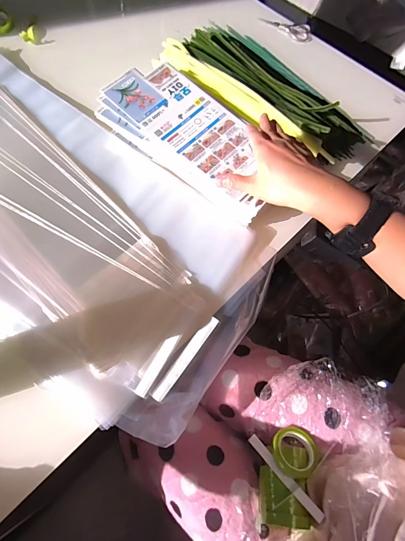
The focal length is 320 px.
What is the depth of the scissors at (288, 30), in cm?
62.9
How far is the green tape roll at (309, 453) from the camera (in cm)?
41.7
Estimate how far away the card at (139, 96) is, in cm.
47.0
